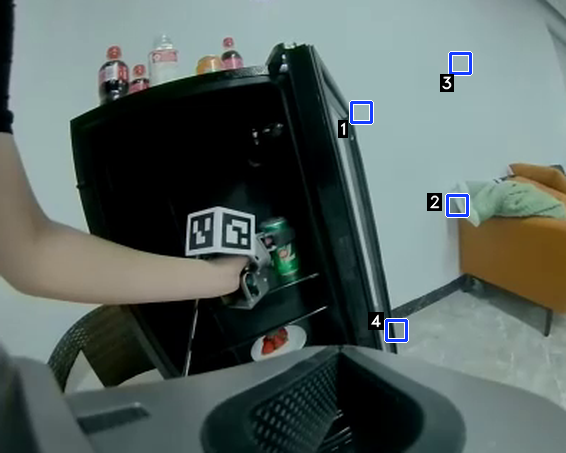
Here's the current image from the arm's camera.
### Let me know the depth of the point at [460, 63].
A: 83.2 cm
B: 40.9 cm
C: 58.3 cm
A

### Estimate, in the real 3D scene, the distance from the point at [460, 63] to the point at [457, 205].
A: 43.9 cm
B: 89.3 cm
B

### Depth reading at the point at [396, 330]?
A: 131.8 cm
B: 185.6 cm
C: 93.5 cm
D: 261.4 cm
C

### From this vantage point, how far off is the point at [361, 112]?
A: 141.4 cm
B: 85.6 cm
B

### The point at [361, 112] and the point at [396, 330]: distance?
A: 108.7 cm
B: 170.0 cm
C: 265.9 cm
A

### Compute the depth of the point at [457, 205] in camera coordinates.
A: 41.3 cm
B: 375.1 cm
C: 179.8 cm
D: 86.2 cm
D

